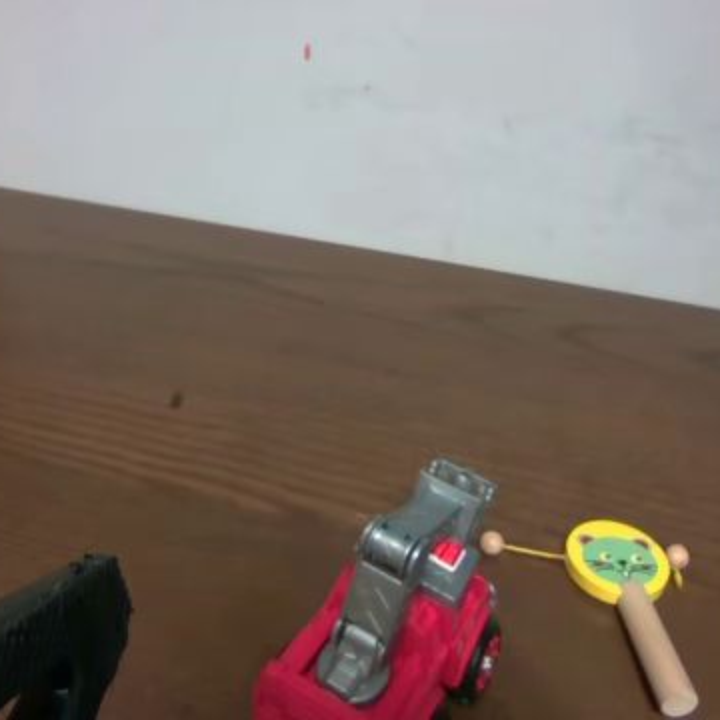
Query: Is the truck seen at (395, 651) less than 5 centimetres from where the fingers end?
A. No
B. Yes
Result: A
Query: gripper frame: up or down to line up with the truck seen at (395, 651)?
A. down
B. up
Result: A
